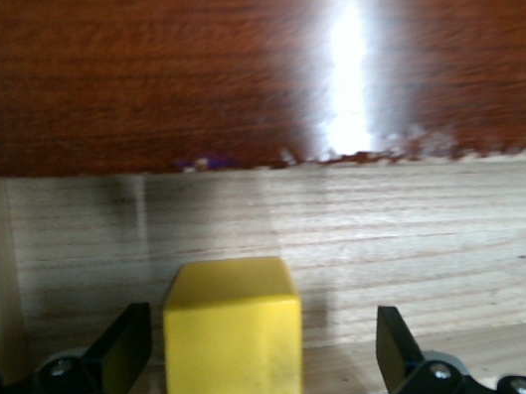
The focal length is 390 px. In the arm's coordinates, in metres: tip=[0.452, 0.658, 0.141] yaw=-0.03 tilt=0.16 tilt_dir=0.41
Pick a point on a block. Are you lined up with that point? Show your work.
Block: at (234, 333)
Where the gripper would land: (267, 315)
Gap right in the image ≈ -0.014 m
Gap up in the image ≈ 0.007 m (as if seen from straight overhead; perspective puts the point's pixel below the landing spot)
Image right, in the arm's axes = (cos(yaw), sin(yaw)) = (cos(-0.03), sin(-0.03)) = (1.000, -0.030)
Image up, in the arm's axes = (-sin(yaw), cos(yaw)) = (0.030, 1.000)
Move = gap right * image right + gap up * image up = -0.014 * (1.000, -0.030) + 0.007 * (0.030, 1.000) = (-0.014, 0.007) m
Target = tip + move = (0.452, 0.658) + (-0.014, 0.007) = (0.438, 0.665) m
Length of the move = sqrt((-0.014)^2 + 0.007^2) = 0.016 m
Lined up (within 0.02 m)? 0.016 < 0.02, so yes
